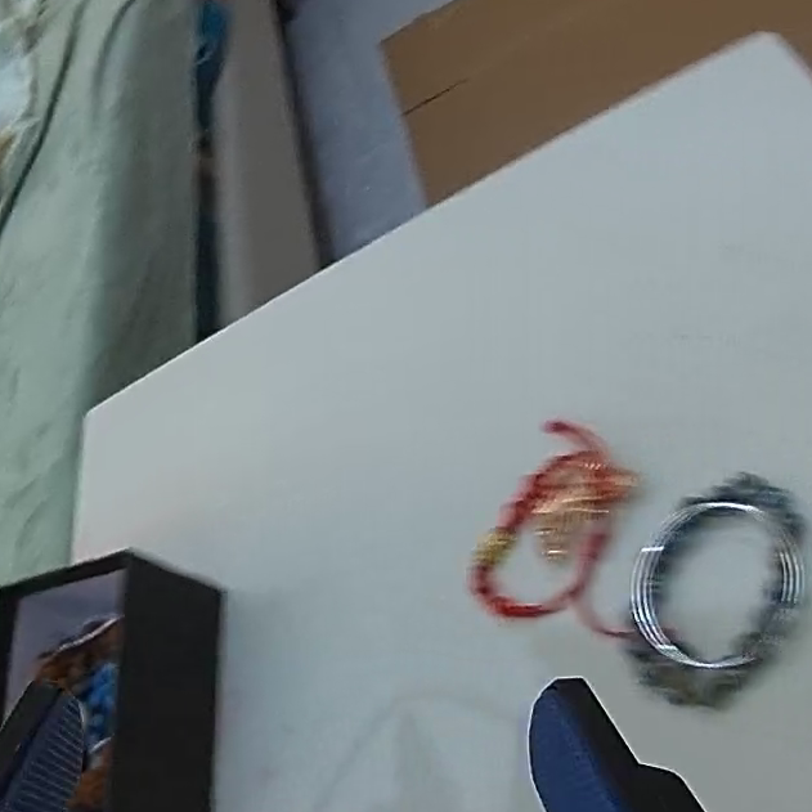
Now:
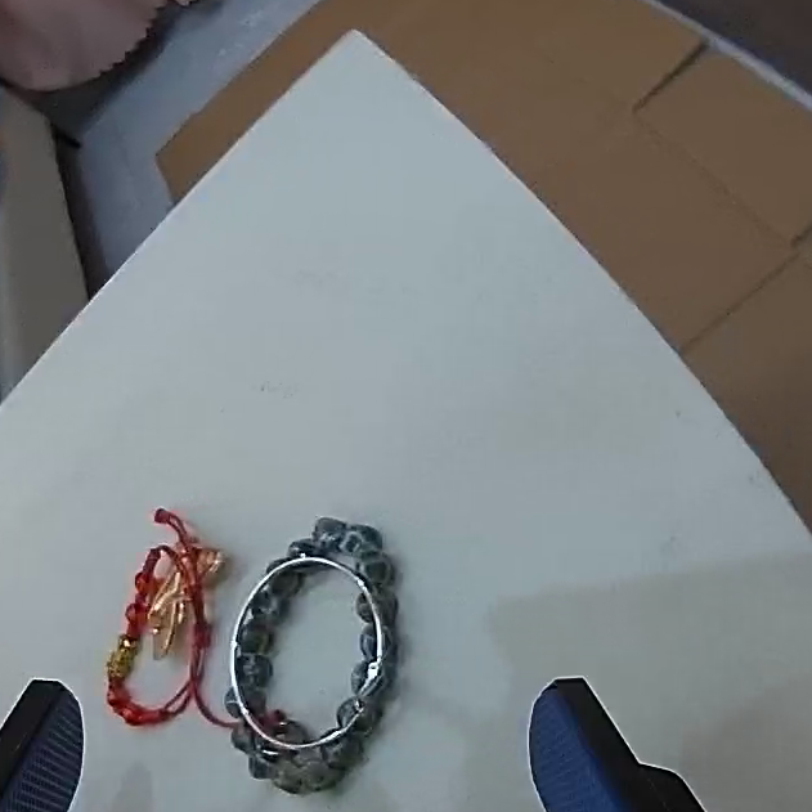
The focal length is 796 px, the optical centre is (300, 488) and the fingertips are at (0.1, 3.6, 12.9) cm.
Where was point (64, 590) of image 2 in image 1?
[417, 469]
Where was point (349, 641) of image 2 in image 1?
[753, 583]
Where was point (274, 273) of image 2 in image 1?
[691, 235]
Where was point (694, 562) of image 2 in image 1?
out of view
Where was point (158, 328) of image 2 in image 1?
[551, 246]
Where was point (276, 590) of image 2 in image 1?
[691, 523]
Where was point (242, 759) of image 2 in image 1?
[625, 666]
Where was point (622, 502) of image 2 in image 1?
out of view
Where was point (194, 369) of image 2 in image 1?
[597, 298]
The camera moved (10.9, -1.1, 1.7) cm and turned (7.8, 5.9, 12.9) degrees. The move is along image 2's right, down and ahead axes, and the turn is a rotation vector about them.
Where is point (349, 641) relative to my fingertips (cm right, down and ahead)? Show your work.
In image 1: (753, 583)
Lens distortion: too large to triangulate
Depth ≈ 20.8 cm
Right of the camera = (x - centre x) × depth / focal length = (349 - 300) × 20.8 / 796 = 1.3 cm
Down from the camera = (y - centre y) × depth / focal length = (641 - 488) × 20.8 / 796 = 4.0 cm
Offset = (right, down, depth) - fingertips = (1.3, 4.0, 20.8) - (0.1, 3.6, 12.9) = (1.2, 0.4, 7.9) cm
Between the fingers? no
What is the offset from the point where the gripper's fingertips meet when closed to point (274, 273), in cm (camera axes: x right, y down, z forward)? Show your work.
In image 1: (691, 235)
Lens distortion: too large to triangulate
Depth ≈ 27.4 cm
Right of the camera ≈ -0.9 cm
Down from the camera ≈ -7.6 cm
Offset = (right, down, depth) - fingertips = (-0.9, -7.6, 27.4) - (0.1, 3.6, 12.9) = (-1.0, -11.2, 14.5) cm
Between the fingers? no
